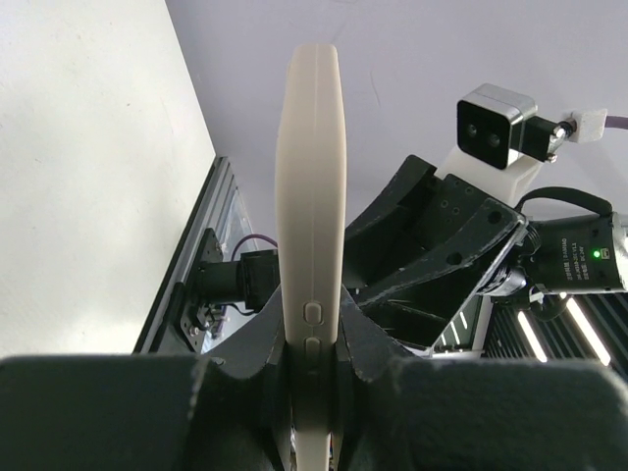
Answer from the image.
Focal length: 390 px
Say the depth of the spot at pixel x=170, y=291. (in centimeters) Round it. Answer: 48 cm.
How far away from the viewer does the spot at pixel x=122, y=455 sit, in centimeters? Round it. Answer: 3 cm.
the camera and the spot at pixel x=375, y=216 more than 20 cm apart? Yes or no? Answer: Yes.
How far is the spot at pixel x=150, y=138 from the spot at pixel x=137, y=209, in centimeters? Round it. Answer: 10 cm.
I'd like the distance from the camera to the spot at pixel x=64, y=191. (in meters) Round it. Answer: 0.32 m.
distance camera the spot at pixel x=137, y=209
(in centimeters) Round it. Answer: 43 cm.
